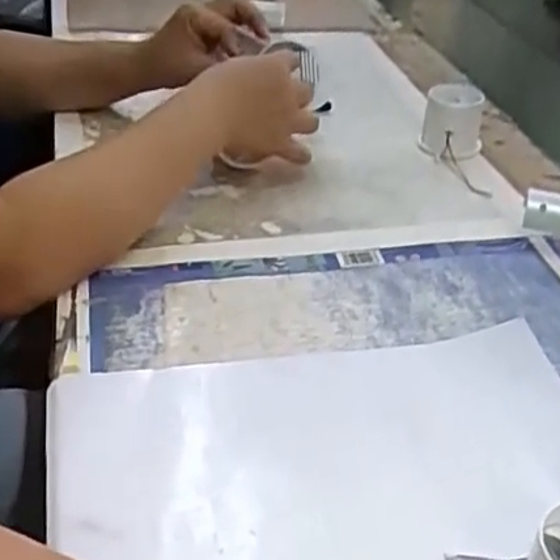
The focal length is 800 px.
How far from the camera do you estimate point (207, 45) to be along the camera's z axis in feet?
2.287

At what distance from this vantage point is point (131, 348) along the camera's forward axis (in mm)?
478

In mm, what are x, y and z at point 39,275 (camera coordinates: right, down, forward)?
(-143, -3, 489)

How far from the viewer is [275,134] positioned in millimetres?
651

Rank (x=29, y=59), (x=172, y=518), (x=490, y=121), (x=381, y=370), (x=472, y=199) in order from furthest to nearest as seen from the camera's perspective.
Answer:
(x=490, y=121) > (x=29, y=59) > (x=472, y=199) > (x=381, y=370) > (x=172, y=518)

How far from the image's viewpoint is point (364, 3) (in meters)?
1.096

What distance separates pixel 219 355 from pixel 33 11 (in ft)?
2.991

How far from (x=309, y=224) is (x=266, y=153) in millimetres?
91

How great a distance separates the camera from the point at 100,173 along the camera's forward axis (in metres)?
0.526

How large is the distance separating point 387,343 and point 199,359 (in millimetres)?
117

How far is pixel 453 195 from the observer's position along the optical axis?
655mm

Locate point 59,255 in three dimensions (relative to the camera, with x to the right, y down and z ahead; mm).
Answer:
(-134, -15, 497)

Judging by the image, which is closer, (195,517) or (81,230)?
(195,517)

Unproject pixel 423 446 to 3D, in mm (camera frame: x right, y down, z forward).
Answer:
(78, 90, 429)

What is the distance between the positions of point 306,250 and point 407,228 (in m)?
0.086

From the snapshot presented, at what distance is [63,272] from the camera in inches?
19.85

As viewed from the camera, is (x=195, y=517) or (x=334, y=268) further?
(x=334, y=268)

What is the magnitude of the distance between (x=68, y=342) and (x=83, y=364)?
0.021 m

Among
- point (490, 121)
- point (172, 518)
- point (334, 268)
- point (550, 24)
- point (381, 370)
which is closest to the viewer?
point (172, 518)

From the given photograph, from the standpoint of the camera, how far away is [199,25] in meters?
0.672

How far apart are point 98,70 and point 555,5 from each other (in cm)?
99.4

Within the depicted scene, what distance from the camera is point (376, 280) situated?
1.810ft
